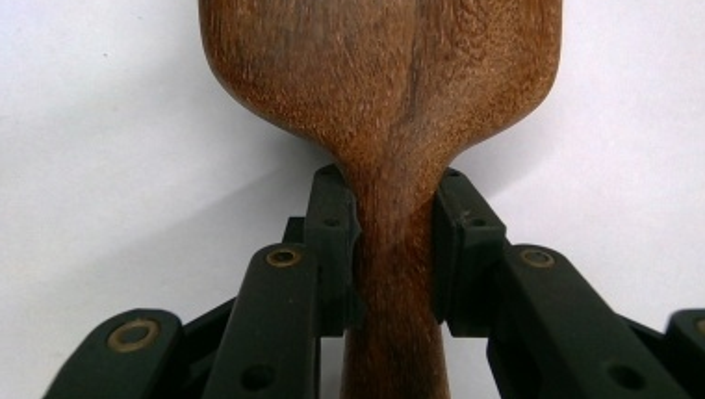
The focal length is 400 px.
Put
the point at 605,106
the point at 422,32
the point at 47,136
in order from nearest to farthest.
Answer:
the point at 422,32
the point at 47,136
the point at 605,106

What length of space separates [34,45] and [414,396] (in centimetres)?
13.3

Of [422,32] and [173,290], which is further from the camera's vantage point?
[173,290]

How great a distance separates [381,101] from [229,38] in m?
0.029

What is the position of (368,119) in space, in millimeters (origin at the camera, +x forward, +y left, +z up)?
(74, -3, 15)

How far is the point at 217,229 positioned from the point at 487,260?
74 millimetres

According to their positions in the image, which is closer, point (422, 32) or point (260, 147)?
point (422, 32)

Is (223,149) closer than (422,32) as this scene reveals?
No

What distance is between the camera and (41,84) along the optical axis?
11.1 centimetres

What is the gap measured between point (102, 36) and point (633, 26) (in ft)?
0.551

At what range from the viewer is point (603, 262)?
126 millimetres

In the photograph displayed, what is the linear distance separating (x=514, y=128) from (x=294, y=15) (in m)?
0.084

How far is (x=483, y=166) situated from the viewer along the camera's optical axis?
0.405ft

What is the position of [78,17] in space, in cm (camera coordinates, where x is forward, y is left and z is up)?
(11.3, 7.7, 5.1)

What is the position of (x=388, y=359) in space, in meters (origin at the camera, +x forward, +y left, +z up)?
(0.076, -0.007, -0.030)

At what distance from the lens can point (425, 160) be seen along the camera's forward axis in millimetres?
75

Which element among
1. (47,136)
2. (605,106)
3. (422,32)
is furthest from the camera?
(605,106)

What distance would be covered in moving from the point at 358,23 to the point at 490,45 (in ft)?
0.080

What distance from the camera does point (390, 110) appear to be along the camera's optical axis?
7.3cm

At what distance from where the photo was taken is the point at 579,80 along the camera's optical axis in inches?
5.11

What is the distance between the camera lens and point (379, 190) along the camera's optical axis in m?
0.076

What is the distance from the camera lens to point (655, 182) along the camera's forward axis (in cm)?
13.0

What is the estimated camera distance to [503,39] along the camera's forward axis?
0.073 meters
